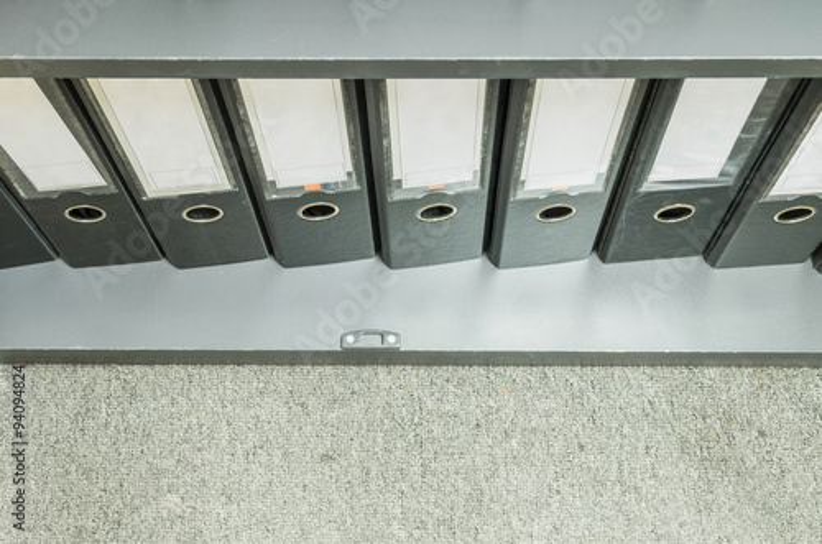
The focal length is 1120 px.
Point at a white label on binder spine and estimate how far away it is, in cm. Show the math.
Pixel: (163, 133)
Edges: (114, 79), (212, 191)
Apparent size = √((212 − 114)² + (191 − 79)²) = 149 px
True size ≈ 10.5 cm
Distance from the camera = focal length × true size / apparent size = 1120 × 10.5 / 149 = 78.9 cm
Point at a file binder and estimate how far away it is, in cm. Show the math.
Pixel: (689, 165)
Edges: (617, 262), (753, 78)
Apparent size = √((753 − 617)² + (262 − 78)²) = 229 px
True size ≈ 17.0 cm
Distance from the camera = focal length × true size / apparent size = 1120 × 17.0 / 229 = 83.1 cm
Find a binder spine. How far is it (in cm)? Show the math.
Pixel: (193, 211)
Edges: (86, 81), (242, 260)
Apparent size = √((242 − 86)² + (260 − 81)²) = 237 px
True size ≈ 18.9 cm
Distance from the camera = focal length × true size / apparent size = 1120 × 18.9 / 237 = 89.3 cm
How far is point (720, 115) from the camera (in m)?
0.790
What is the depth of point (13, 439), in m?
0.929
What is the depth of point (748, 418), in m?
0.937
